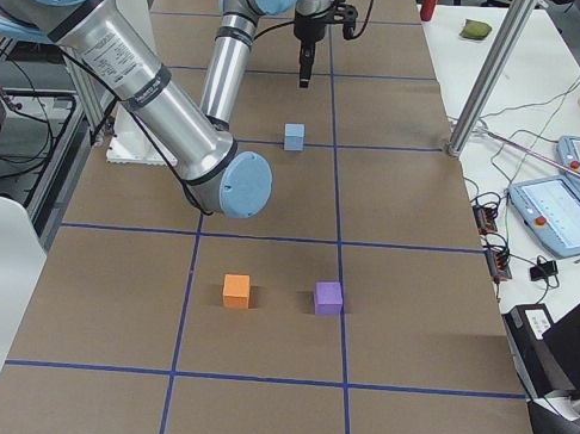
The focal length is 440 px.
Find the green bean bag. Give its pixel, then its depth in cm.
(476, 30), 201.5 cm
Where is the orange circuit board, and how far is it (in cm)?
(498, 260), 127.6 cm
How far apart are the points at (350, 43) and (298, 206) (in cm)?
91.6
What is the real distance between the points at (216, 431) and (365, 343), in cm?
40.0
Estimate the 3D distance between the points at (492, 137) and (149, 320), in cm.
139.2
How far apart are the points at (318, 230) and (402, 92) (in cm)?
74.0
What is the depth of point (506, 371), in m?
1.023
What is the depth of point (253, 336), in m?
1.066
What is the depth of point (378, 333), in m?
1.076
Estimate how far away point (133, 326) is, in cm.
108.6
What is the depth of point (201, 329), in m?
1.084
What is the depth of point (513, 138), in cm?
163.5
